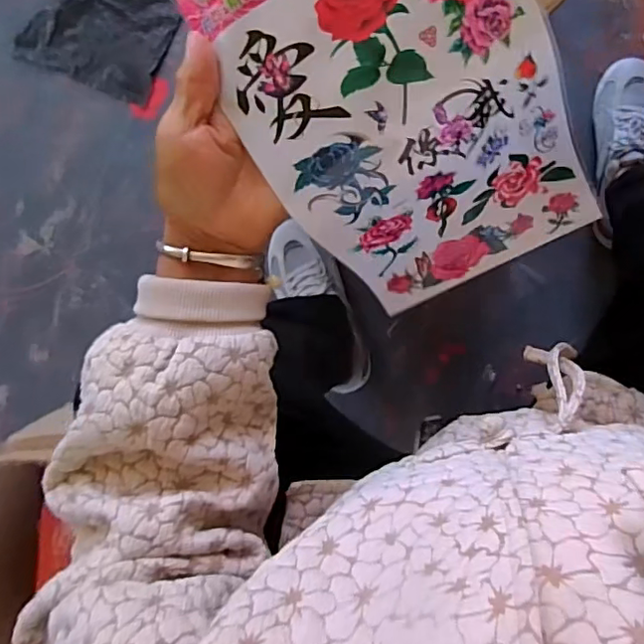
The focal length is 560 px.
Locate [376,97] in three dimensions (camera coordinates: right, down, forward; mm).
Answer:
(29, -117, 275)

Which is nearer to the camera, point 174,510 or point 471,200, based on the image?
point 174,510

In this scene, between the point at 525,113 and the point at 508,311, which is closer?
the point at 525,113

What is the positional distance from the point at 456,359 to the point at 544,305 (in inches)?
5.49

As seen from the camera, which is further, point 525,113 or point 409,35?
point 525,113

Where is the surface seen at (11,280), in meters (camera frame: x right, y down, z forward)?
(-0.459, -0.075, 0.929)

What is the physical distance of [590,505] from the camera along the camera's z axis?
8.77 inches

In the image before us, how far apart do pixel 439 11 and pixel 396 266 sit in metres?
0.182

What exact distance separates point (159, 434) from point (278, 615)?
10.8cm

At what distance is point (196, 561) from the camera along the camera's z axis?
318 mm

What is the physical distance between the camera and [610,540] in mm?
204

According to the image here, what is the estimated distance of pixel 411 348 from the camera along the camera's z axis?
78.6cm

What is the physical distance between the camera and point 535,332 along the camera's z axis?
73.8 centimetres

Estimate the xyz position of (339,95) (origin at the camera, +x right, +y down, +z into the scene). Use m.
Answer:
(0.010, -0.119, 0.278)

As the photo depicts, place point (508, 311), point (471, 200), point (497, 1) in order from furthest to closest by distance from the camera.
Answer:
point (508, 311)
point (471, 200)
point (497, 1)

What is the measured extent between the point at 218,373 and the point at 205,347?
1.5 centimetres

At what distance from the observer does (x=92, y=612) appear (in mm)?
278

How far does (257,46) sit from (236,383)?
17.7cm

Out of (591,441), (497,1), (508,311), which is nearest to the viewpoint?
(497,1)

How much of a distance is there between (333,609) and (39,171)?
837 mm

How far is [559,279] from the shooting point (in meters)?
0.715

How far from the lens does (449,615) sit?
7.69 inches

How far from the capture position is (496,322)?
75.3 centimetres
